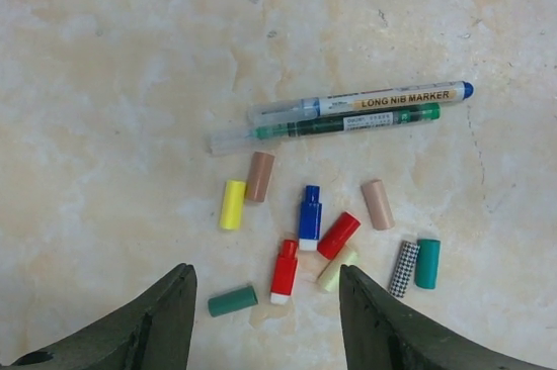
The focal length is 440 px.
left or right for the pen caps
right
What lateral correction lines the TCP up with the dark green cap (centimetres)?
2.1 centimetres left
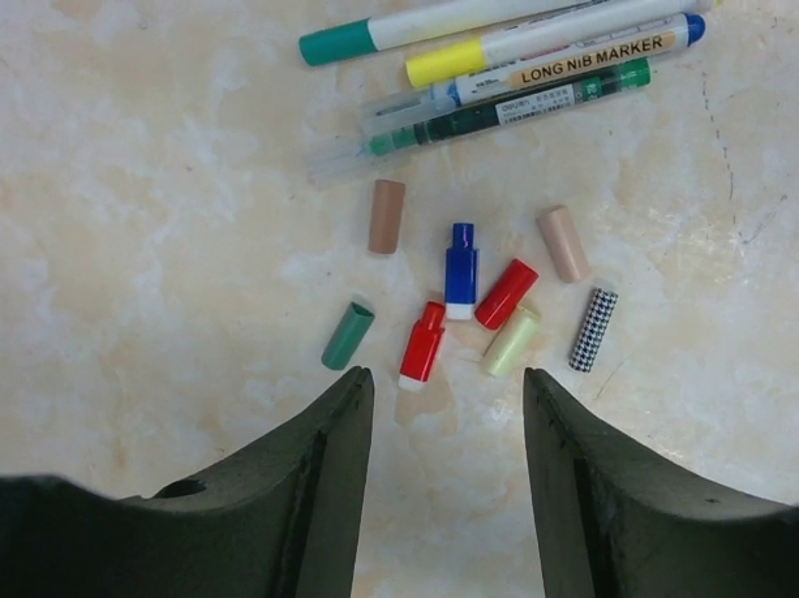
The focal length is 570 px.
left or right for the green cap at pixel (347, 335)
left
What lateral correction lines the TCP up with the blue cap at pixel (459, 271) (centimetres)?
0.5 centimetres right
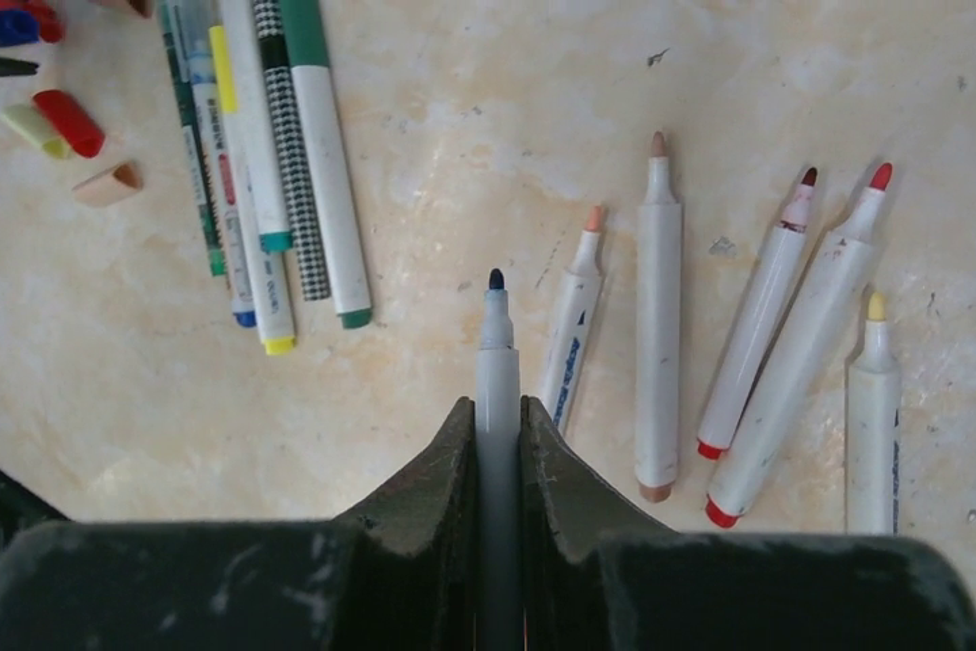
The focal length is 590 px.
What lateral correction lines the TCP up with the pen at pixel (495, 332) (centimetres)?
0.1 centimetres left
